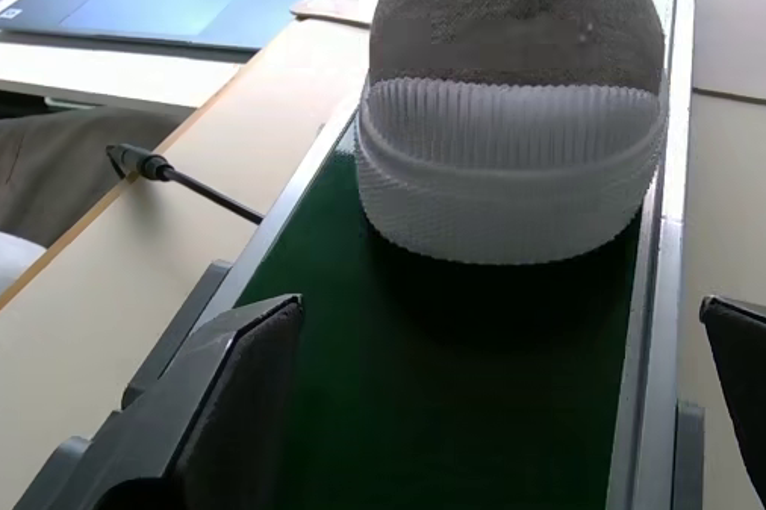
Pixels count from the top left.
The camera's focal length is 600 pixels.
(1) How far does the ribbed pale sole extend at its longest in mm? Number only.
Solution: 63
